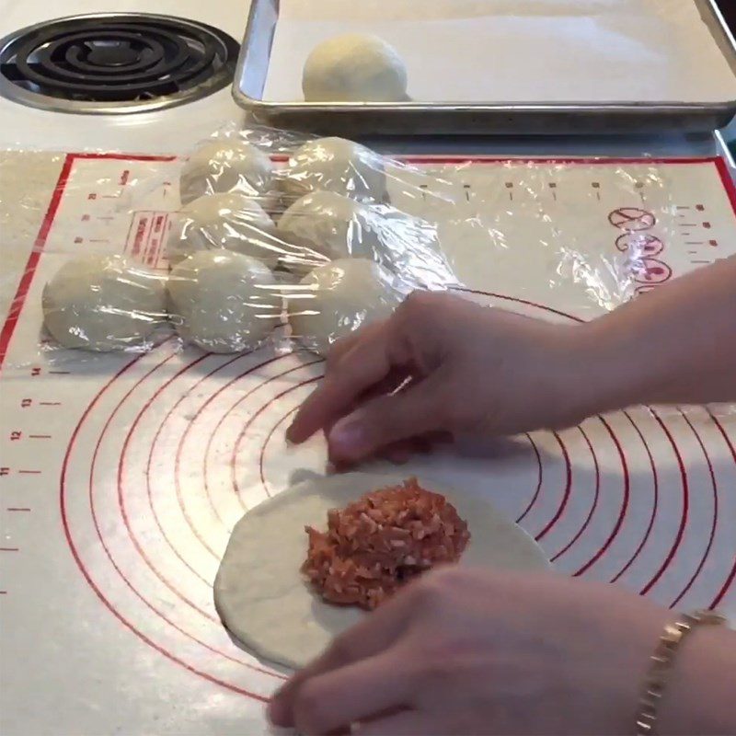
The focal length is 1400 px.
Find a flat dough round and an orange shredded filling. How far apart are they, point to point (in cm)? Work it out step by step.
Flat dough round: at (281, 556), depth ≈ 55.5 cm
Orange shredded filling: at (383, 545), depth ≈ 53.3 cm
Difference across the image ≈ 4.1 cm
Depth difference = 55.5 - 53.3 = 2.2 cm
Distance = √(difference across the image² + depth difference²) = √(4.1² + 2.2²) = 4.7 cm
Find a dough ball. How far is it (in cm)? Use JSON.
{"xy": [103, 303], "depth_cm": 64.0}
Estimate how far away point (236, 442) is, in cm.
60.4
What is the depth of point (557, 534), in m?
0.569
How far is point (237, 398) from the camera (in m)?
0.624
